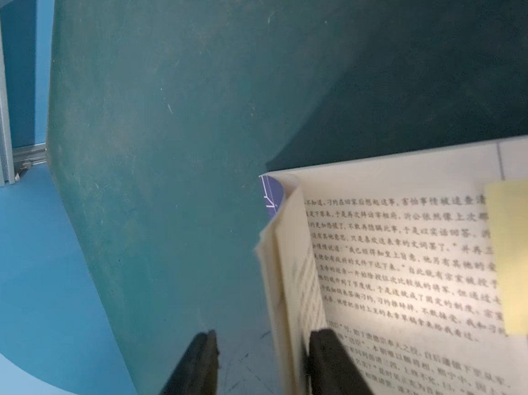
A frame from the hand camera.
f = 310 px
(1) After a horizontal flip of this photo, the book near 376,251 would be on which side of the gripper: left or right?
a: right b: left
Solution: b: left
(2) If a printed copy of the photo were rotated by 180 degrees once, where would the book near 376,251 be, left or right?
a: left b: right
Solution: a: left
